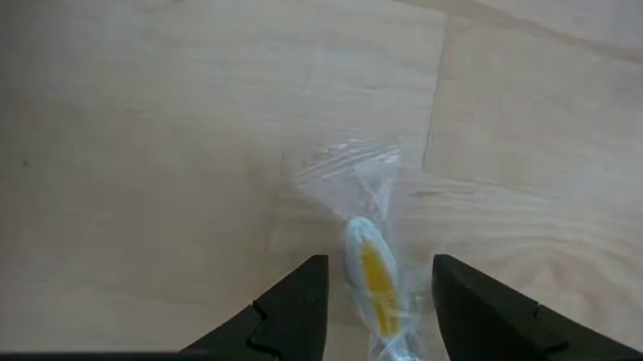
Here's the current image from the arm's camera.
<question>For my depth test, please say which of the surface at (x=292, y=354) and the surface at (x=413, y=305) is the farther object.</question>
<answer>The surface at (x=413, y=305)</answer>
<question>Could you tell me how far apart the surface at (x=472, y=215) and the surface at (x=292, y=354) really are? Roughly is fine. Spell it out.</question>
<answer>Seven centimetres</answer>
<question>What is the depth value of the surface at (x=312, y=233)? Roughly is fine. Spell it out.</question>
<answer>Eleven centimetres</answer>
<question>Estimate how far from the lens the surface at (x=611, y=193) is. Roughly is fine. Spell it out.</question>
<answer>Twelve centimetres</answer>
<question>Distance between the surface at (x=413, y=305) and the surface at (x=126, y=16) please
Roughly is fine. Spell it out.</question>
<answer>Twelve centimetres</answer>
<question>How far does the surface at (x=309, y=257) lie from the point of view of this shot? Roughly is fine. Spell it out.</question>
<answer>Eleven centimetres</answer>
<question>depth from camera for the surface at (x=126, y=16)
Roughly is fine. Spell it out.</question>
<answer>Eleven centimetres</answer>
